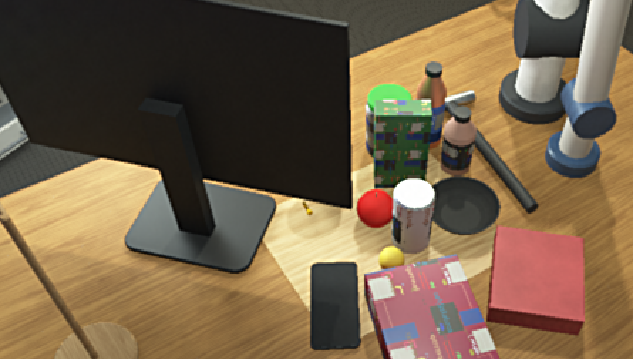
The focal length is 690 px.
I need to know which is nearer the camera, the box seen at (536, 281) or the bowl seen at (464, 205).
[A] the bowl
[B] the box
[B] the box
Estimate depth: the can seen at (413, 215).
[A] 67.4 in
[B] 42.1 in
[B] 42.1 in
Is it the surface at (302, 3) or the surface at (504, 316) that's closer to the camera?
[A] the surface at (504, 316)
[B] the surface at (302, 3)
[A] the surface at (504, 316)
